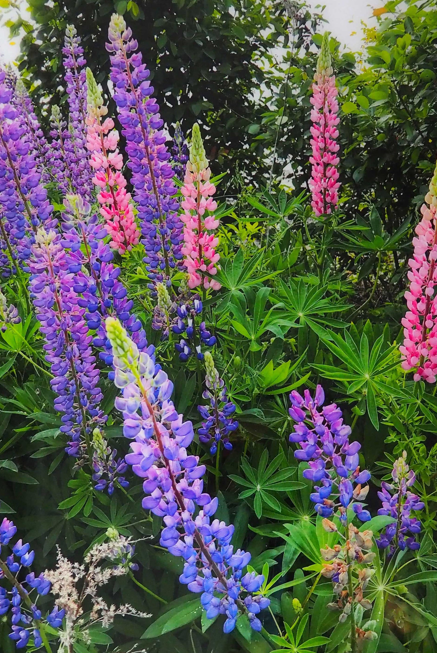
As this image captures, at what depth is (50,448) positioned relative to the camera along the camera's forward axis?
860 mm

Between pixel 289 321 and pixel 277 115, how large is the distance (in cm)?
45

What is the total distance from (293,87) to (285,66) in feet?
0.13

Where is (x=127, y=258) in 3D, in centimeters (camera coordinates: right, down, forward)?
(-17, -13, 101)

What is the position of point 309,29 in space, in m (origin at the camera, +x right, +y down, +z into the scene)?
(0.17, -0.56, 0.99)

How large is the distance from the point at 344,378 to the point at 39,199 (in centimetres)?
59

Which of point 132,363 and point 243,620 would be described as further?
point 243,620

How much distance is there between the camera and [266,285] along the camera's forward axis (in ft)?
3.41

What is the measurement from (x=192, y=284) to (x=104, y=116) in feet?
1.31

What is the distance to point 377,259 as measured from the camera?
108 centimetres

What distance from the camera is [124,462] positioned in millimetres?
817

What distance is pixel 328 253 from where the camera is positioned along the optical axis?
43.8 inches

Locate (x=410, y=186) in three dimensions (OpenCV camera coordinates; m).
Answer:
(0.39, -0.28, 1.06)

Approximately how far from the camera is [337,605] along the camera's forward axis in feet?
1.98

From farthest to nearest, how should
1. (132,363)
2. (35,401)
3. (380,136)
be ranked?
(380,136)
(35,401)
(132,363)

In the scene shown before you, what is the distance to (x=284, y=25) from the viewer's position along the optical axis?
1014mm

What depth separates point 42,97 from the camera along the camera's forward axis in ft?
3.50

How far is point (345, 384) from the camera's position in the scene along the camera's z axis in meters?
0.89

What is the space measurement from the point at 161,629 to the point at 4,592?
236 mm

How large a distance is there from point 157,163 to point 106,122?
112 millimetres

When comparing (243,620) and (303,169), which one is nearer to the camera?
(243,620)

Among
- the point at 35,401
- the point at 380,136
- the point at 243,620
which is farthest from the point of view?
the point at 380,136
